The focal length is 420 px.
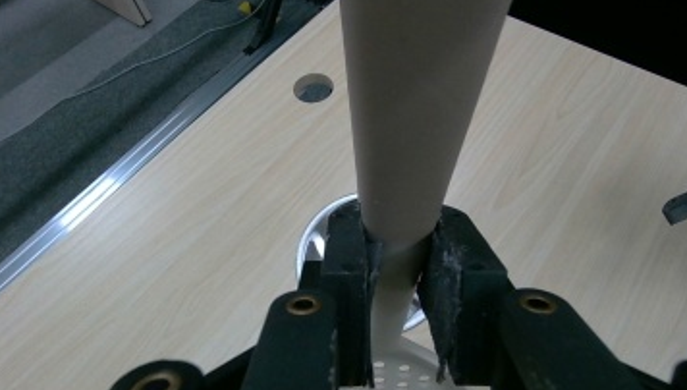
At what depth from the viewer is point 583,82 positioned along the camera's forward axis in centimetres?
50.1

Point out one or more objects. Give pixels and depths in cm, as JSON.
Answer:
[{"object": "pale handle", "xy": [406, 170], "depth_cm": 7.2}]

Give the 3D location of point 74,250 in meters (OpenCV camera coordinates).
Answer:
(-0.274, 0.056, 0.435)

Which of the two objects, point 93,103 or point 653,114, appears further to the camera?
point 93,103

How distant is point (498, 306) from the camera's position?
0.073 m

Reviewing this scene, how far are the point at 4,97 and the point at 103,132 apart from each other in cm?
41.9

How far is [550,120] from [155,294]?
1.517 feet

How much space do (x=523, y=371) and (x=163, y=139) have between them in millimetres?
1417

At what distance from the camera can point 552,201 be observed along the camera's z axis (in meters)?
0.423

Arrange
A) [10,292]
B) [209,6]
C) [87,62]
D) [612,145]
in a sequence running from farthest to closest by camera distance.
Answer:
[209,6] > [87,62] > [612,145] > [10,292]

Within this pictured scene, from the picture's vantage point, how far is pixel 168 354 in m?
0.373

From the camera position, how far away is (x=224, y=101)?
0.526 meters

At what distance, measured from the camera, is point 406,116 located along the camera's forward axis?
0.202ft

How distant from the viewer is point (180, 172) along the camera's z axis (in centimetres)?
47.4

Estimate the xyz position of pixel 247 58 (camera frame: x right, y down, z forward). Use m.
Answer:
(-0.337, -0.481, 1.515)

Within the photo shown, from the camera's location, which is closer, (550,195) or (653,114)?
(550,195)

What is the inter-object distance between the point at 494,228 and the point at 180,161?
0.351 m

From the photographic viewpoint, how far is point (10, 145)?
4.509ft
